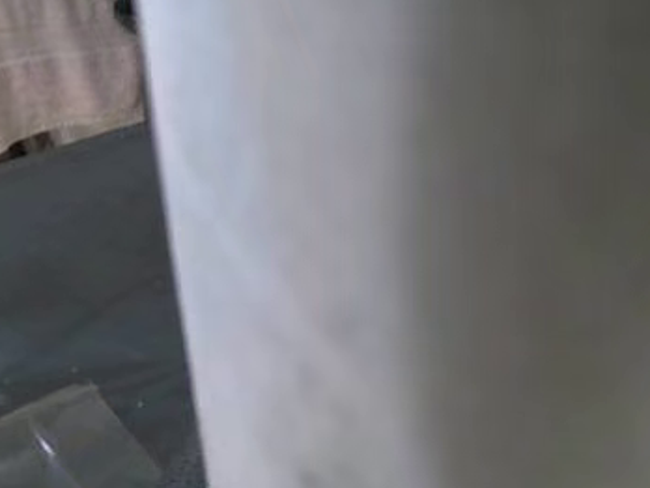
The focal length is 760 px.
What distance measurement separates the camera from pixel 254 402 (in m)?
0.057

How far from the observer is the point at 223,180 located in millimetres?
52

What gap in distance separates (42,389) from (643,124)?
0.254 meters

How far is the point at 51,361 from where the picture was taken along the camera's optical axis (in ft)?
0.904

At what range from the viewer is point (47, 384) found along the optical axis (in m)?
0.265

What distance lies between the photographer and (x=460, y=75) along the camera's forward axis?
4.4 cm

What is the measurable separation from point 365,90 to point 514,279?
1.5cm

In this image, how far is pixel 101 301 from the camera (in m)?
0.305

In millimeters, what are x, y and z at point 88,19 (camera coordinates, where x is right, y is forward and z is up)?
(-270, 910, 257)

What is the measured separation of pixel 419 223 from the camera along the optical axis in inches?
1.84

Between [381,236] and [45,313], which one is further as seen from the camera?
[45,313]

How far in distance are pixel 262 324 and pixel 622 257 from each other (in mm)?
25

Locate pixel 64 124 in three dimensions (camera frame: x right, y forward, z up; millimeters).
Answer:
(-311, 948, 143)

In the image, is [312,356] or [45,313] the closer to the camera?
[312,356]

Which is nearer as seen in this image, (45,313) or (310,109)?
(310,109)

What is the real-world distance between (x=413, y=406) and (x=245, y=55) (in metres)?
0.025

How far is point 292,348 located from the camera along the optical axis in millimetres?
53

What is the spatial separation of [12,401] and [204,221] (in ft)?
0.763

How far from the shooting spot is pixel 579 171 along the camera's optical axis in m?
0.044

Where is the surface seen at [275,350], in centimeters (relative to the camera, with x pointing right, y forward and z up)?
(-0.3, 5.4, -0.8)

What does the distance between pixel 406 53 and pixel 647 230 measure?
1.8 cm
